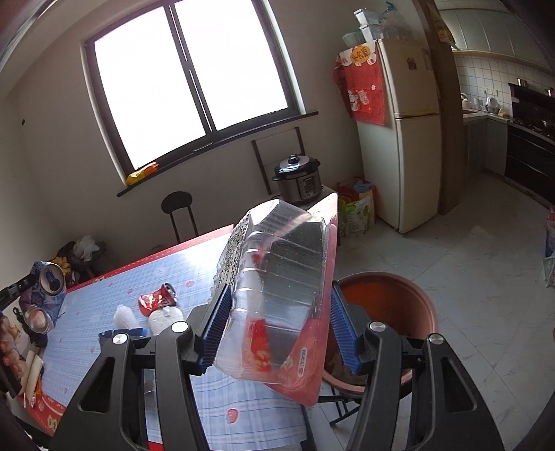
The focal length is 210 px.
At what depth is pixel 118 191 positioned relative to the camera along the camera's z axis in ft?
3.983

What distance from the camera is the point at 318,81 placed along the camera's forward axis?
128.4 centimetres

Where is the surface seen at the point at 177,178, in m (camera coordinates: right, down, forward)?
(-0.683, -0.360, 1.338)

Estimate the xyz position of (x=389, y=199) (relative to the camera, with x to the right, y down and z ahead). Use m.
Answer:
(0.837, -0.232, 1.415)

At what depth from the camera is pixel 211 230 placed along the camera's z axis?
1.597 meters

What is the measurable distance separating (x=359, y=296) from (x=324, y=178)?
54.25 inches

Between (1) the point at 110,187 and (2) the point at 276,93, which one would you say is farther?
(2) the point at 276,93

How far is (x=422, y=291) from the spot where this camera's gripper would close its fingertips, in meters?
0.368

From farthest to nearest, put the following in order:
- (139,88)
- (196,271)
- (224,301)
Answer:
(139,88) → (196,271) → (224,301)

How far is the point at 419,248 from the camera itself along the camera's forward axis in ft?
4.159

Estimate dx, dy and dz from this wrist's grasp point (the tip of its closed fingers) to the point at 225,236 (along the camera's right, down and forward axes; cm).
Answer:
(-16.3, -2.0, 54.3)

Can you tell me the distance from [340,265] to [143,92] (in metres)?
1.884

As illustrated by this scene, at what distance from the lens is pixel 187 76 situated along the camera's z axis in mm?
1128

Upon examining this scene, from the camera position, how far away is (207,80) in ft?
3.936

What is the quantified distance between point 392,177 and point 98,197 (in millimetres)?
2120

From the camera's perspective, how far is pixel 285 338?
11.1 centimetres

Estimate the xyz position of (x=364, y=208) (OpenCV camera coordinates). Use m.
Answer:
(0.661, -0.169, 1.499)

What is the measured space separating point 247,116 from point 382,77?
3.280 ft

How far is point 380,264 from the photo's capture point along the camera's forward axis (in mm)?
1283

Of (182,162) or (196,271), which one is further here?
(182,162)

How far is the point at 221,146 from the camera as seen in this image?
1.344m

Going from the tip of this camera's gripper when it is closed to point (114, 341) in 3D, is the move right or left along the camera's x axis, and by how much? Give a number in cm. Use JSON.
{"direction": "left", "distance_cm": 6.5}

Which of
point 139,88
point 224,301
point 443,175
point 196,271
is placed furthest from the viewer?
point 443,175

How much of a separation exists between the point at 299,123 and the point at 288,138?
0.149 metres

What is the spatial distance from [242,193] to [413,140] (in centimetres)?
124.5

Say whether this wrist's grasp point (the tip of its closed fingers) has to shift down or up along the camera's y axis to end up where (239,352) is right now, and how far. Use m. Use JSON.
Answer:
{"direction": "down", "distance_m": 0.033}

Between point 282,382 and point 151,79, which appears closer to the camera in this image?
point 282,382
